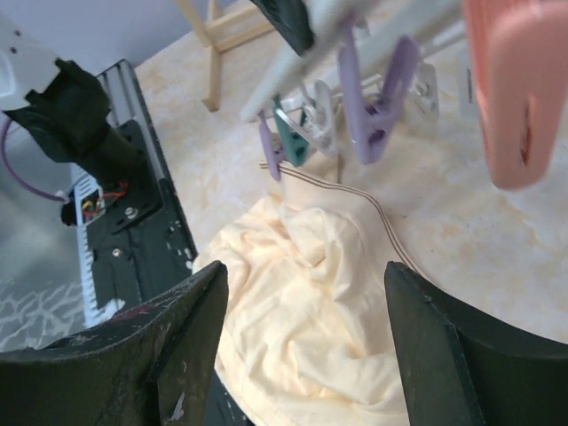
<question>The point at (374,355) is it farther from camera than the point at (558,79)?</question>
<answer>Yes.</answer>
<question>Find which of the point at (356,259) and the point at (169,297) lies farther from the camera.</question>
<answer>The point at (356,259).</answer>
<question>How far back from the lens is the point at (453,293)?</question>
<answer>278 millimeters.</answer>
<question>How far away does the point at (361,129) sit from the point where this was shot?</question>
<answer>163 millimeters.</answer>
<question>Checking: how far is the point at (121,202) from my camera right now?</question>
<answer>490 millimeters.</answer>
